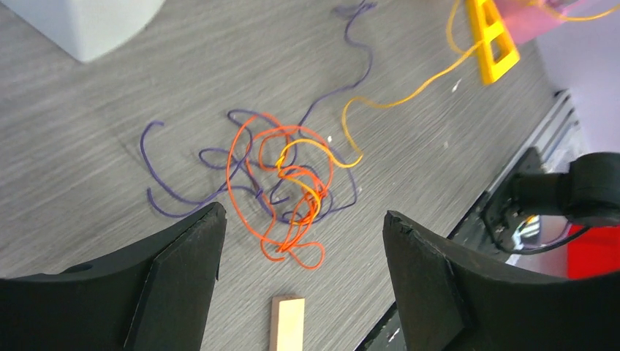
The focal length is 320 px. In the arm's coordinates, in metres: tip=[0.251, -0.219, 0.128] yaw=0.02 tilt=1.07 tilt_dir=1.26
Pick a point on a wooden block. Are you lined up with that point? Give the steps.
Wooden block: pixel (287, 305)
Going straight down, the gripper lands at: (227, 212)
Offset right in the image: about 0.048 m
Offset up in the image: about -0.077 m
Image right, in the arm's axes = (cos(yaw), sin(yaw)) = (cos(0.02), sin(0.02)) = (1.000, 0.020)
Image up, in the arm's axes = (-sin(yaw), cos(yaw)) = (-0.020, 1.000)
Move = offset right * image right + offset up * image up = 0.048 * (1.000, 0.020) + (-0.077) * (-0.020, 1.000) = (0.050, -0.076) m
Goal = tip + move = (0.251, -0.219) + (0.050, -0.076) = (0.301, -0.295) m
Length of the move = sqrt(0.050^2 + (-0.076)^2) = 0.091 m
Lined up (within 0.02 m)? 0.091 >= 0.02, so no
